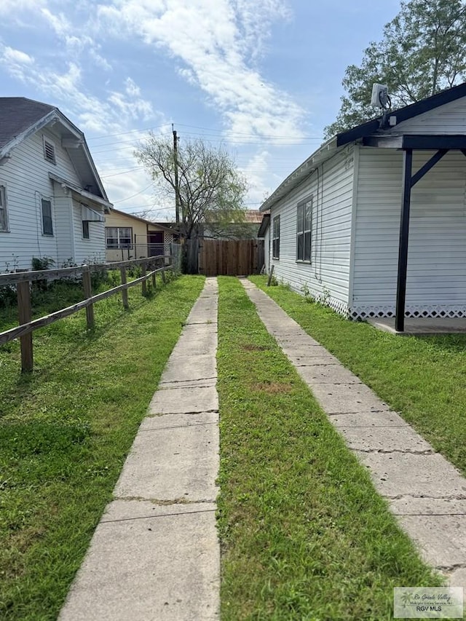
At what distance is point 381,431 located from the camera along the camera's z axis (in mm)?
2873

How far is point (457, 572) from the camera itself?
160 cm

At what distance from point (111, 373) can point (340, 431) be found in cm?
247

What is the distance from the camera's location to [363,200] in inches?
258

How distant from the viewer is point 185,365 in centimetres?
456

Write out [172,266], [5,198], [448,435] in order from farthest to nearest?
[172,266] → [5,198] → [448,435]

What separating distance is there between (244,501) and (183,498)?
13.3 inches

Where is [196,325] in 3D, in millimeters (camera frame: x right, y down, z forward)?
(-656, 260, 6855)

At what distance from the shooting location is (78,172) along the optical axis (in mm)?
14867

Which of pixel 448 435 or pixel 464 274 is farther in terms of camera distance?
pixel 464 274

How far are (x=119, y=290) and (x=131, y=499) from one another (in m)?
5.72

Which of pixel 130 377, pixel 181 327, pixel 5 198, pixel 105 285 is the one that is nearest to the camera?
pixel 130 377

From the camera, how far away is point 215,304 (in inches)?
362

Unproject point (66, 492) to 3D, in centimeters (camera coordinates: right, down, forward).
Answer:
(-91, 100, 211)

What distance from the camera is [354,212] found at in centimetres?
659

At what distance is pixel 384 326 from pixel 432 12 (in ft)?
77.5

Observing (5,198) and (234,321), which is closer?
(234,321)

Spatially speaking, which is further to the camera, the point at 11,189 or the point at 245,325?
the point at 11,189

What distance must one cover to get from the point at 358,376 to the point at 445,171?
4.56 metres

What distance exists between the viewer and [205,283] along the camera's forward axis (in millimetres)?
14891

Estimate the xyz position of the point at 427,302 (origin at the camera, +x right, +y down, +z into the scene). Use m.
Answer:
(3.45, -0.14, 6.83)

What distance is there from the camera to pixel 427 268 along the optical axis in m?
6.76

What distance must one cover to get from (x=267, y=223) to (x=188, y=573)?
18017 mm
